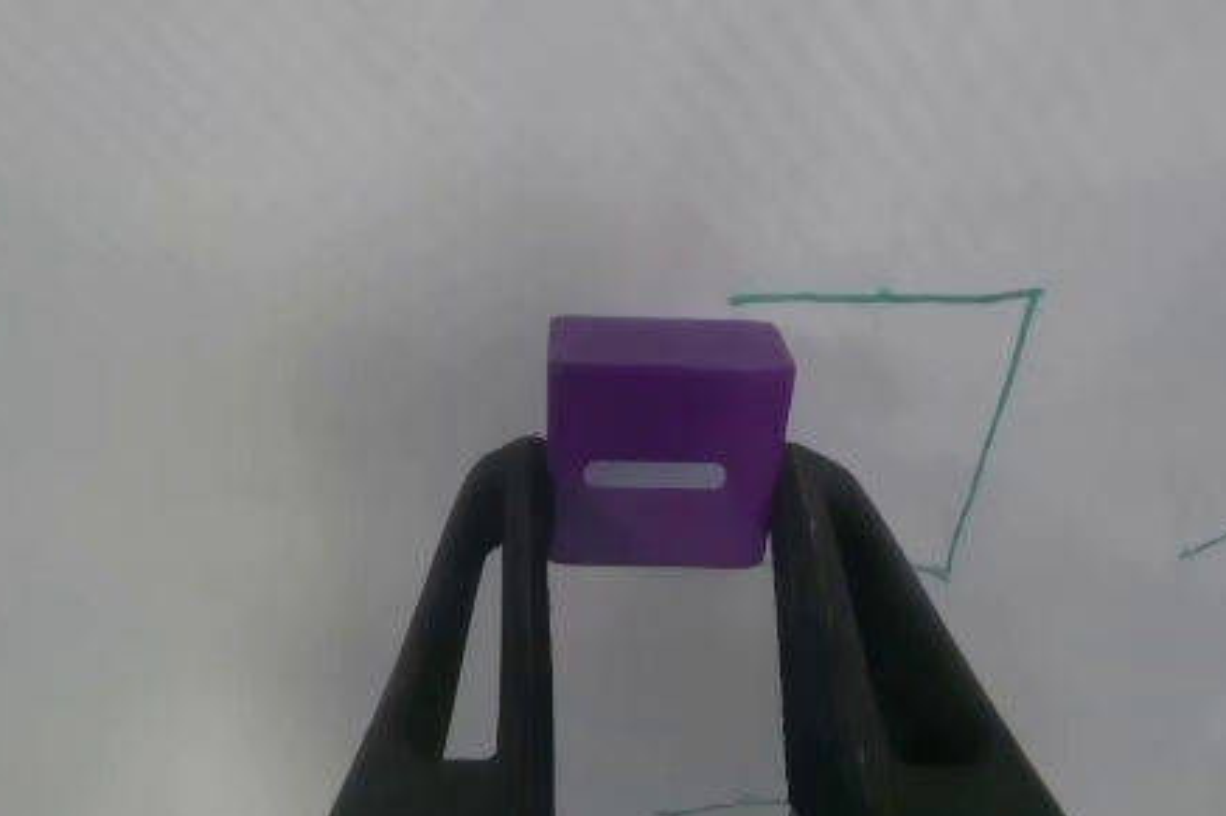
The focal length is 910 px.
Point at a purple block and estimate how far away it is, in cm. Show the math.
Position in the image: (669, 388)
Edges: (670, 321), (670, 565)
Apparent size = 565 − 321 = 244 px
Physical size ≈ 3.2 cm
Depth = focal length × physical size ÷ apparent size = 910 × 3.2 ÷ 244 = 11.9 cm
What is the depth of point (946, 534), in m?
0.160
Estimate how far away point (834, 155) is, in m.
0.130
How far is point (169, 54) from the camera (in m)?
0.127
